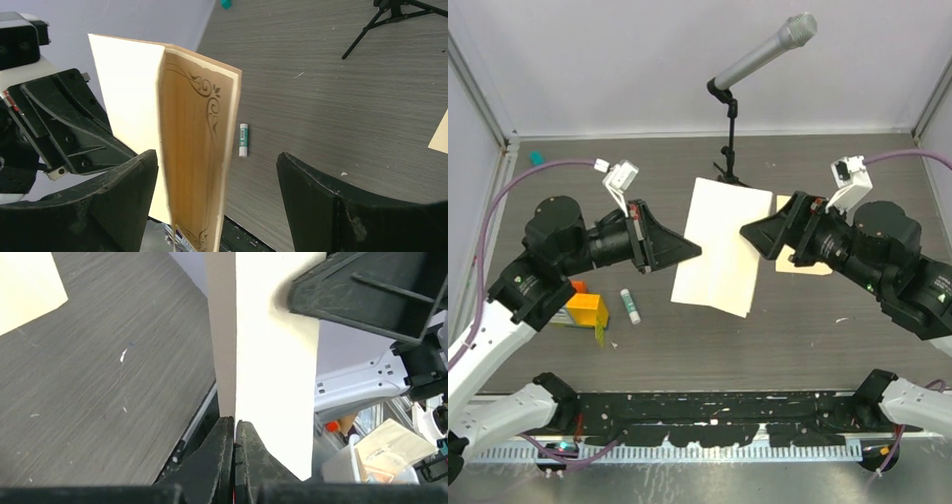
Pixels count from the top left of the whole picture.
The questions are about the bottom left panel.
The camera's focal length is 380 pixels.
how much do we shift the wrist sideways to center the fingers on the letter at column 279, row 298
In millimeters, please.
right 22 mm
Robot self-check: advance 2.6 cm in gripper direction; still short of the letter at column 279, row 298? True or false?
true
